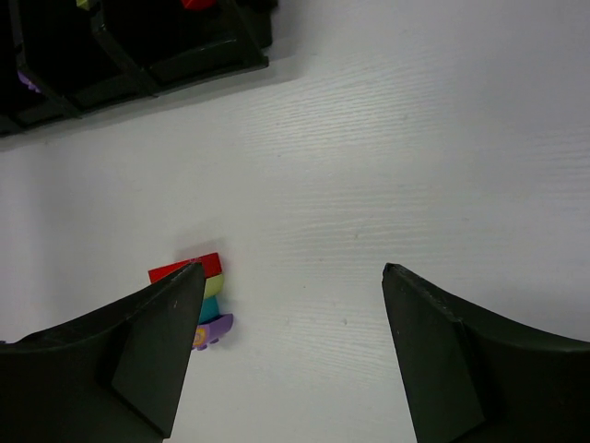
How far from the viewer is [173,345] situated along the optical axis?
0.115 metres

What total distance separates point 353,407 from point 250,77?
282mm

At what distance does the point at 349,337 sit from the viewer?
281mm

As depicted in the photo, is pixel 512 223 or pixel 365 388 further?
pixel 365 388

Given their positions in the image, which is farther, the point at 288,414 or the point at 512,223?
the point at 288,414

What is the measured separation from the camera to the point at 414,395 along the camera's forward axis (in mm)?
111

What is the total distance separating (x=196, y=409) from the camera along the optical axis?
374mm

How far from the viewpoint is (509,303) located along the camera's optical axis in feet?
0.737

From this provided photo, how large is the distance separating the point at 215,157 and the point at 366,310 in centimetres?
18.7

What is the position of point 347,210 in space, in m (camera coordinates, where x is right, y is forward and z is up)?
(0.041, 0.273, 0.007)

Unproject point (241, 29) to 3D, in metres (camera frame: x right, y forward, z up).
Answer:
(-0.035, 0.246, 0.129)

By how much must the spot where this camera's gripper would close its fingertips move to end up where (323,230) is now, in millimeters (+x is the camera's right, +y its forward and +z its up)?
(24, 135, 13)

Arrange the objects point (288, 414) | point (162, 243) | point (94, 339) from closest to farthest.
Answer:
point (94, 339) < point (288, 414) < point (162, 243)

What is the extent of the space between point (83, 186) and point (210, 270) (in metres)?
0.231

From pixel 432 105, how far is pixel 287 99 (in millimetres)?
112

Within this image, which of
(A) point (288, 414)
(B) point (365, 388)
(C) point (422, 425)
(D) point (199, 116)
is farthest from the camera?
(D) point (199, 116)

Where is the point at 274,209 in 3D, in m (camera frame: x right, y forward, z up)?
(-0.015, 0.305, 0.009)

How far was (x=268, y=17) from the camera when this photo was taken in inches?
11.29

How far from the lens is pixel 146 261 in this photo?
393 millimetres

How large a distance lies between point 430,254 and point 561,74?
0.420 ft

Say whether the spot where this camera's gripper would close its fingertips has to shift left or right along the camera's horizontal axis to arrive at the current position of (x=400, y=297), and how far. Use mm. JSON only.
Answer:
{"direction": "right", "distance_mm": 37}

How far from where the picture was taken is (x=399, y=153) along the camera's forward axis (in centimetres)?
25.0

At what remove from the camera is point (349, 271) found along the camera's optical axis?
27.6 centimetres

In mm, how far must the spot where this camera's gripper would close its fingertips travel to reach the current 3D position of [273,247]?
161

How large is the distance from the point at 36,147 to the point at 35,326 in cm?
26.2

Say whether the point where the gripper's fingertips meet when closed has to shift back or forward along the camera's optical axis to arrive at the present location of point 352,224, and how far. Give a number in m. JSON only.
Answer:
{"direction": "forward", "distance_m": 0.123}

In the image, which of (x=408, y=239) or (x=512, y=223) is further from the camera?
(x=408, y=239)
